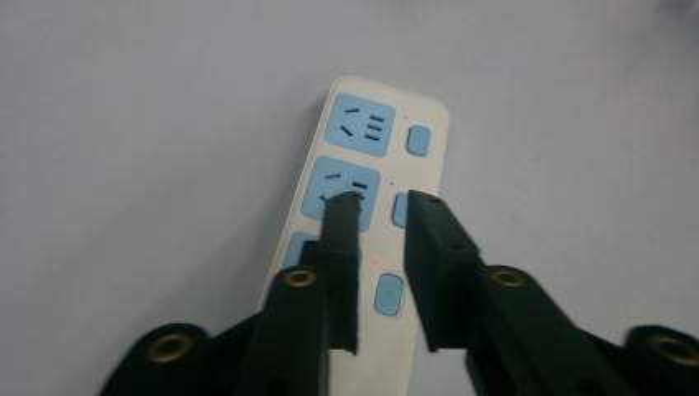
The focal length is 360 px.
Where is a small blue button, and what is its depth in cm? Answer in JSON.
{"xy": [389, 287], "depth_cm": 16.4}
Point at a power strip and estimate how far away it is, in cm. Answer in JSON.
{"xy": [379, 141], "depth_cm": 19.3}
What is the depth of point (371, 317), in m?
0.16
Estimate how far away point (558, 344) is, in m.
0.05
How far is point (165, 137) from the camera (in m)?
0.21
